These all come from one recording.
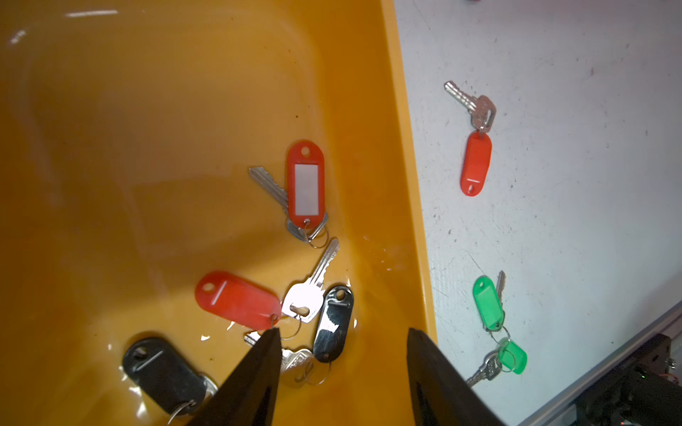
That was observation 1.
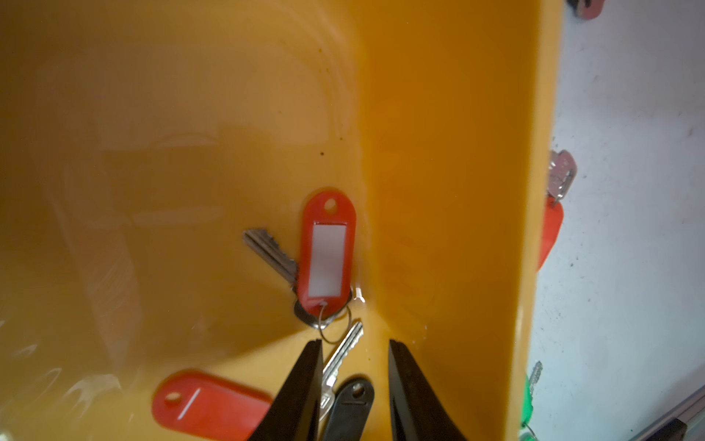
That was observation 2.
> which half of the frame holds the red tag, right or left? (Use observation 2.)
left
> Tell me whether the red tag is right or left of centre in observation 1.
right
